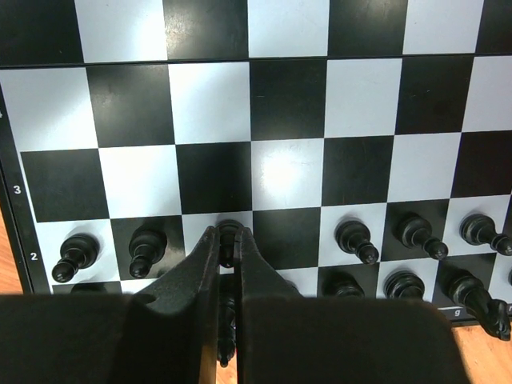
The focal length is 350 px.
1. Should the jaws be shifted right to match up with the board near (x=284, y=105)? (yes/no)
yes
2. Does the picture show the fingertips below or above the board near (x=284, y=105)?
below
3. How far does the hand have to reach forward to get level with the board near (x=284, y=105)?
3.6 centimeters
